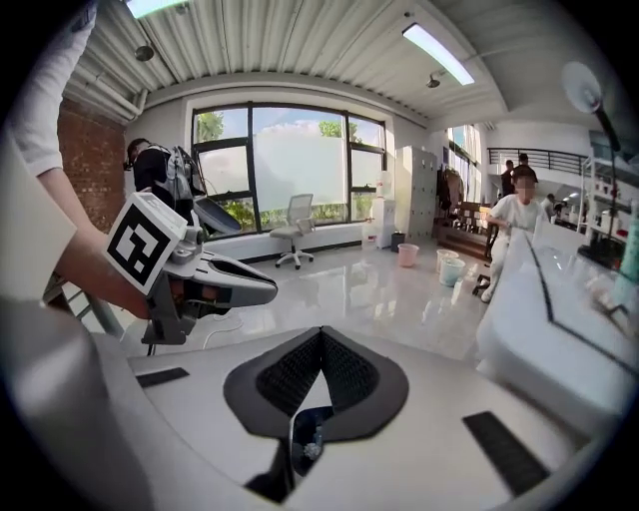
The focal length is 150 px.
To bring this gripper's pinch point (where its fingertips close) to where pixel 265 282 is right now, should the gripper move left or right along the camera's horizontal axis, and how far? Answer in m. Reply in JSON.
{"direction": "left", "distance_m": 0.066}

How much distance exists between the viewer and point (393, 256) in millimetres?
2195

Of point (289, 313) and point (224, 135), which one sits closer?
point (289, 313)

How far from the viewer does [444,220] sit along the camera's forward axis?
3.259 m

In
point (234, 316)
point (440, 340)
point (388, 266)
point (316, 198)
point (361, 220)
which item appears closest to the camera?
point (440, 340)

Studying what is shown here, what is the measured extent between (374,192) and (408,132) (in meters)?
1.603

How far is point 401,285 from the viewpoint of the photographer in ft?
4.764

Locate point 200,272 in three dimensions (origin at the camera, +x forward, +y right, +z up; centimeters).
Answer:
(12.9, -12.5, -2.0)

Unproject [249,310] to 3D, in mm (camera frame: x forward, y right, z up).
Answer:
(1186, -639, -495)

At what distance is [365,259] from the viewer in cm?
215.5

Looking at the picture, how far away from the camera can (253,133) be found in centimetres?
187.0

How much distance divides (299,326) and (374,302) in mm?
671

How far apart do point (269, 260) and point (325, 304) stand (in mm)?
1354

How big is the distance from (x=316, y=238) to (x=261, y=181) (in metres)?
1.291

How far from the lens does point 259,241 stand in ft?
7.044

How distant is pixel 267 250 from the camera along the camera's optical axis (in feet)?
7.310

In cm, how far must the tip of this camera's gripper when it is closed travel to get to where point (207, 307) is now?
16.4

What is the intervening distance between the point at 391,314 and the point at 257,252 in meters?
1.961

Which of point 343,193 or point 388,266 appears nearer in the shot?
point 388,266

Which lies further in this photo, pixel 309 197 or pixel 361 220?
pixel 361 220

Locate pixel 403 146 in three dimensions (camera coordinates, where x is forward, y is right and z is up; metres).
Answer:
(2.525, 1.688, 2.248)

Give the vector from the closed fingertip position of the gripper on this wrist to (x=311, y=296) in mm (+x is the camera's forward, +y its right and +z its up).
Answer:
(1276, -104, -352)

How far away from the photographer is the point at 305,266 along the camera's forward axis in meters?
2.013

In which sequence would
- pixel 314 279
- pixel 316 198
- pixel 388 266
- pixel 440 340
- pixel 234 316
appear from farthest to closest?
1. pixel 316 198
2. pixel 388 266
3. pixel 314 279
4. pixel 234 316
5. pixel 440 340

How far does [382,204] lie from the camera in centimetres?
230.7

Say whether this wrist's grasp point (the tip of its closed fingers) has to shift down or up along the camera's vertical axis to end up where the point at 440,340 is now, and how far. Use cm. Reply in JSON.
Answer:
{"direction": "down", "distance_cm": 53.2}

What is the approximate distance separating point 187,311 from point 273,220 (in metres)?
2.485
